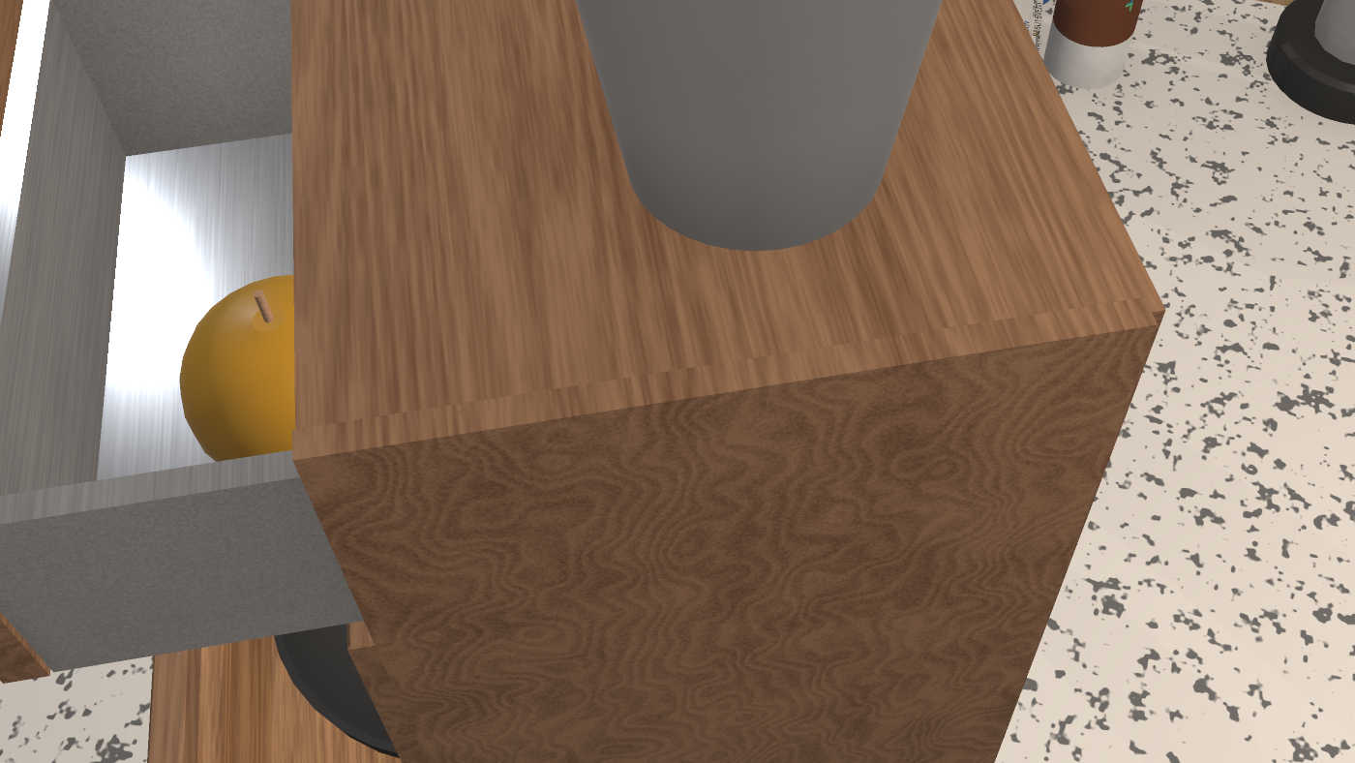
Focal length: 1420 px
(1) Which has more distance from the camera: the spot at x=1195, y=46 or the spot at x=245, y=538?
Solution: the spot at x=1195, y=46
(2) What depth does the camera see the spot at x=1093, y=21 at? Give it in cm.
Solution: approx. 102.3 centimetres
(3) In terms of distance from the camera, by what margin does the spot at x=1082, y=15 exceed the spot at x=886, y=707? Give it in cm.
Solution: approx. 57.0 centimetres
(4) For the spot at x=1343, y=181 and the spot at x=469, y=369, which is farther from the camera?
Solution: the spot at x=1343, y=181
(5) What's the length of the vector from the spot at x=469, y=369 to the spot at x=1343, y=181? Give it in cm.
Solution: approx. 87.7 centimetres
(6) How far apart, point to point, are the spot at x=886, y=707 and the spot at x=1093, y=21? Give it in cm.
Solution: approx. 71.4 centimetres
